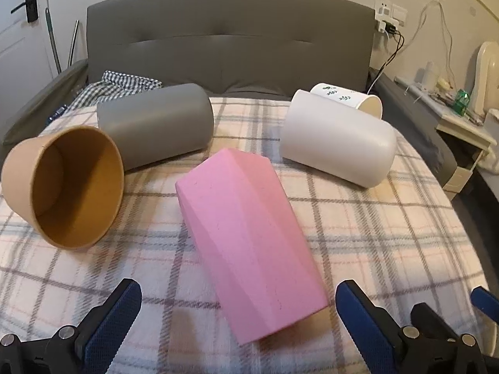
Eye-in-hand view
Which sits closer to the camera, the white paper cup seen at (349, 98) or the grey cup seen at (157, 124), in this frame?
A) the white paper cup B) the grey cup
B) the grey cup
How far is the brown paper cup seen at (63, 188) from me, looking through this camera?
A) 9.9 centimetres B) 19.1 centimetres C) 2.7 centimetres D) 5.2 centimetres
B) 19.1 centimetres
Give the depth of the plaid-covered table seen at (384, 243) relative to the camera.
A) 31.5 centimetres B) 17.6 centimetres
B) 17.6 centimetres
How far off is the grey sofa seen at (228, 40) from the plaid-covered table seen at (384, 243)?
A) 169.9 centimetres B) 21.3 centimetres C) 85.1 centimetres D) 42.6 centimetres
C) 85.1 centimetres
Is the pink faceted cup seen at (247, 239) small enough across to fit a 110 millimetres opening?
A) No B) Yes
B) Yes
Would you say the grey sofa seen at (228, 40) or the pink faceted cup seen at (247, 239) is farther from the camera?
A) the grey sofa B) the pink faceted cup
A) the grey sofa
